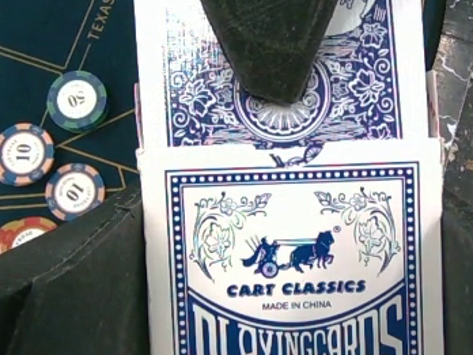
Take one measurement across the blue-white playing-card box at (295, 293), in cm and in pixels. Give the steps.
Real size ≈ 3.9 cm
Opposite edges: (150, 296), (441, 291)
Size in pixels = sqrt((441 - 150)^2 + (296 - 291)^2) = 291 px
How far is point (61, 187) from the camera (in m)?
0.363
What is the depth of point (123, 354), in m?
0.034
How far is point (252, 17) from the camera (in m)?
0.104
